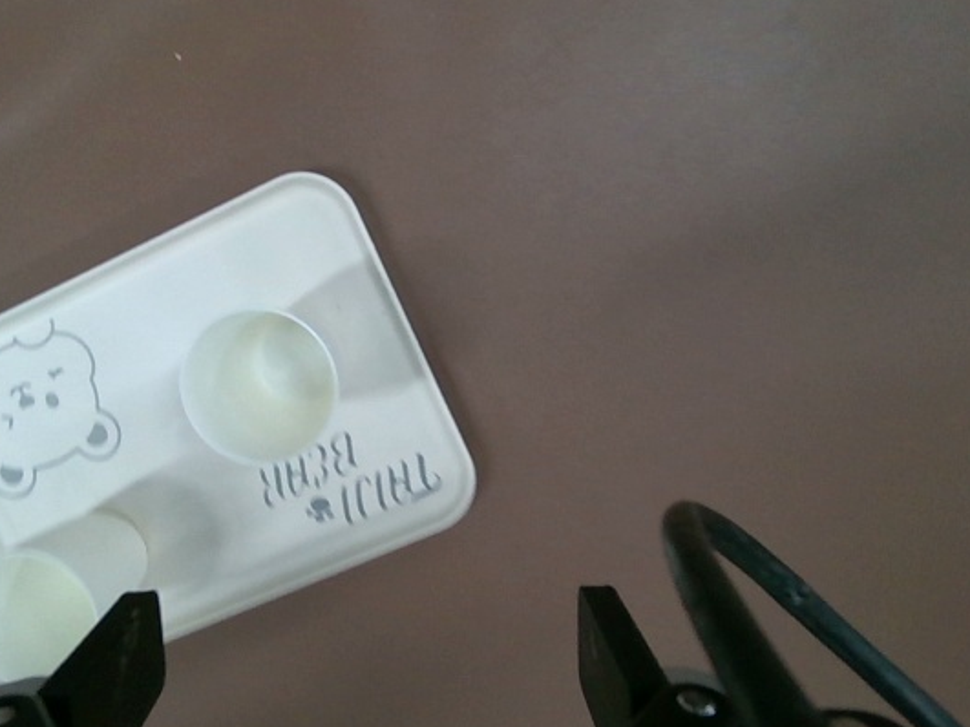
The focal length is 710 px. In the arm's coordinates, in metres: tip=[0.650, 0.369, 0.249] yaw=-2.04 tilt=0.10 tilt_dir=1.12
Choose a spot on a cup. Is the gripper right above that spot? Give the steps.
Cup: at (258, 375)
Spot straight below the gripper: (434, 393)
Offset right in the picture ≈ -0.105 m
Offset up in the picture ≈ 0.011 m
Picture right, in the arm's axes = (cos(yaw), sin(yaw)) = (cos(-2.04), sin(-2.04)) = (-0.452, -0.892)
Picture up, in the arm's axes = (-sin(yaw), cos(yaw)) = (0.892, -0.452)
Move = offset right * picture right + offset up * picture up = -0.105 * (-0.452, -0.892) + 0.011 * (0.892, -0.452) = (0.057, 0.089) m
Target = tip + move = (0.650, 0.369) + (0.057, 0.089) = (0.707, 0.458) m
Length of the move = sqrt(0.057^2 + 0.089^2) = 0.106 m
Lined up (within 0.02 m)? 0.106 >= 0.02, so no
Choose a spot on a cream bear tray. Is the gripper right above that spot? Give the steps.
Cream bear tray: at (42, 419)
Spot straight below the gripper: (434, 393)
Offset right in the picture ≈ -0.242 m
Offset up in the picture ≈ -0.016 m
Picture right, in the arm's axes = (cos(yaw), sin(yaw)) = (cos(-2.04), sin(-2.04)) = (-0.452, -0.892)
Picture up, in the arm's axes = (-sin(yaw), cos(yaw)) = (0.892, -0.452)
Move = offset right * picture right + offset up * picture up = -0.242 * (-0.452, -0.892) + (-0.016) * (0.892, -0.452) = (0.095, 0.223) m
Target = tip + move = (0.650, 0.369) + (0.095, 0.223) = (0.745, 0.592) m
Length of the move = sqrt(0.095^2 + 0.223^2) = 0.242 m
Lined up (within 0.02 m)? 0.242 >= 0.02, so no
